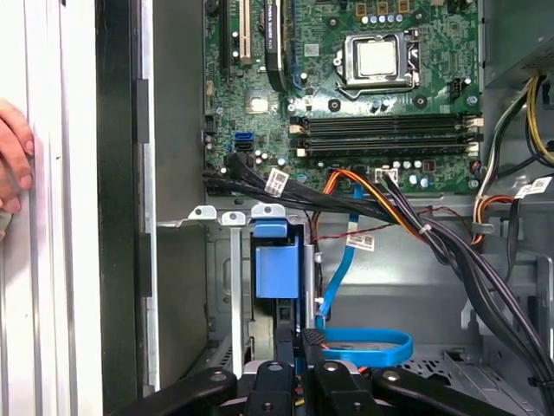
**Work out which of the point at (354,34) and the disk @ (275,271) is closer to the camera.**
The disk @ (275,271) is nearer the lens.

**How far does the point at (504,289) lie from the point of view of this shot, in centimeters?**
Roughly 21.5 centimeters.

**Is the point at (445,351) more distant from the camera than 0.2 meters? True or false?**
true

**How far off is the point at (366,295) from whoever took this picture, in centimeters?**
That's 32.6 centimeters.

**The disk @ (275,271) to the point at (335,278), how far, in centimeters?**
They're about 10.5 centimeters apart.

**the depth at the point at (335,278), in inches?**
Maybe 10.5 inches.

